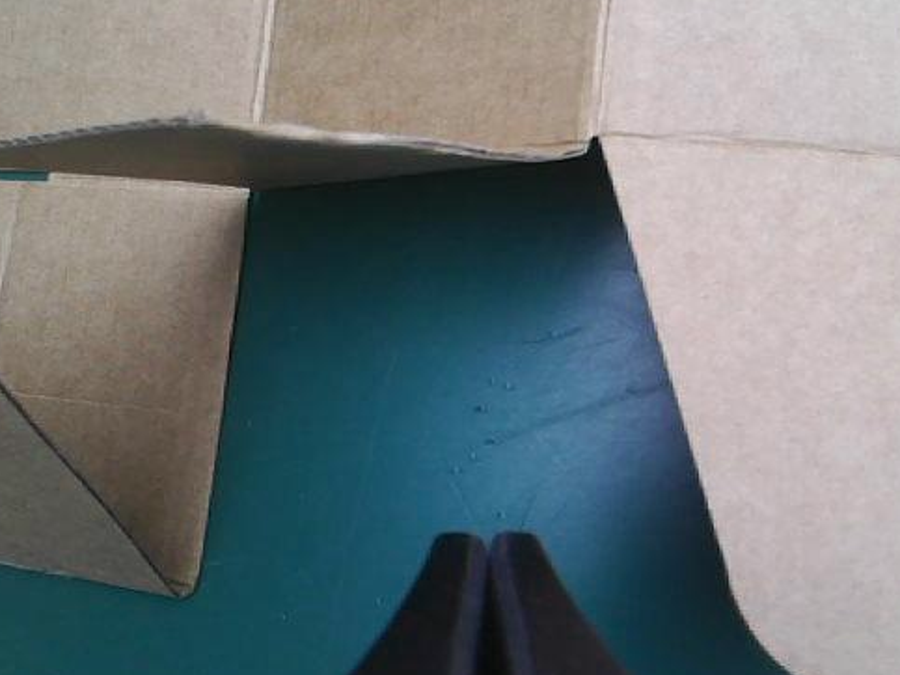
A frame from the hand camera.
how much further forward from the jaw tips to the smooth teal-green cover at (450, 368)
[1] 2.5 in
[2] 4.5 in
[2]
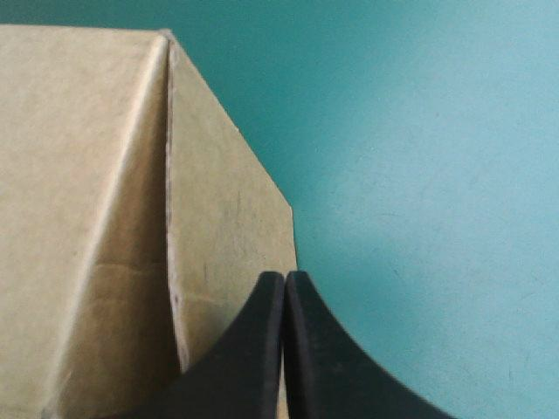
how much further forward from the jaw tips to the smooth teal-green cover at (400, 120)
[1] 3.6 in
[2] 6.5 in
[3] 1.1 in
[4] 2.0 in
[2]
